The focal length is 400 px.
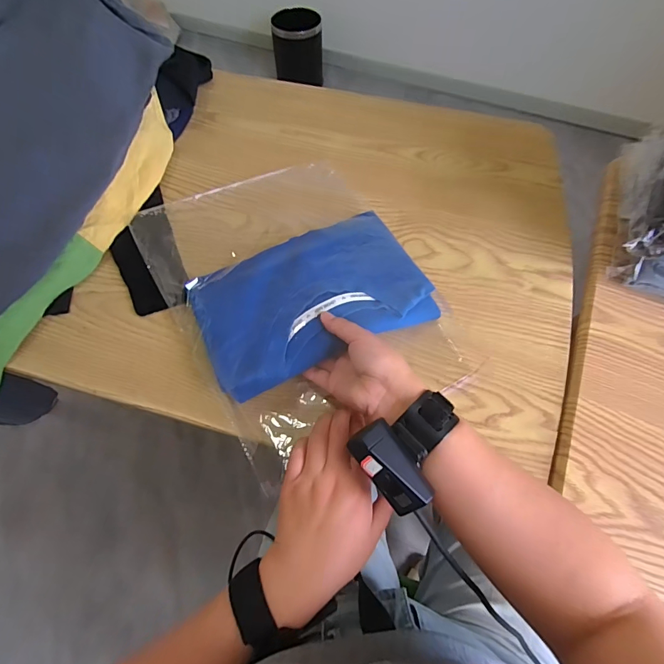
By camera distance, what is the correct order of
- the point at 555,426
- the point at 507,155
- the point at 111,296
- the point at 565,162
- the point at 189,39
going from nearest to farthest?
1. the point at 555,426
2. the point at 111,296
3. the point at 507,155
4. the point at 565,162
5. the point at 189,39

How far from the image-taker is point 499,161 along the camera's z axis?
1.951 ft

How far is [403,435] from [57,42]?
2.239ft

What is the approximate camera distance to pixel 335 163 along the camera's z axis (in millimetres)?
585

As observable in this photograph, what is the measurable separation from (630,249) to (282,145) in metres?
0.495

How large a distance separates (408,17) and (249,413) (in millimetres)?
2211

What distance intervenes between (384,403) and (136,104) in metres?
0.539

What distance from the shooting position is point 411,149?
0.617 metres

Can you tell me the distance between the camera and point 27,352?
452mm

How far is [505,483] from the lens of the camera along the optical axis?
0.295 meters

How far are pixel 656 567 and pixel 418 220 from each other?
1.424 feet

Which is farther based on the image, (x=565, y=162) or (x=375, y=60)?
(x=375, y=60)

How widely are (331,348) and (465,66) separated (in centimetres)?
202.2

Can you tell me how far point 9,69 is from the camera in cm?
50.6

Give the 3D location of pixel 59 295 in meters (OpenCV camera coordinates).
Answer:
(-0.323, -0.043, 0.472)

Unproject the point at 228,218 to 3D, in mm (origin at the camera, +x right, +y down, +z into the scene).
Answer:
(-140, -153, 538)

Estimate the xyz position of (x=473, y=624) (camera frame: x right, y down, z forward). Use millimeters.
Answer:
(174, 361, 492)

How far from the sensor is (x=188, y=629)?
0.922ft

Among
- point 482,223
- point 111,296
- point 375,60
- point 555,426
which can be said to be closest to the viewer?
point 555,426

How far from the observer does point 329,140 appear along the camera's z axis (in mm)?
628

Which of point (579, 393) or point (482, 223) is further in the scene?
point (482, 223)

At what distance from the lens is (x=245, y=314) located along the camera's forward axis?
1.345ft
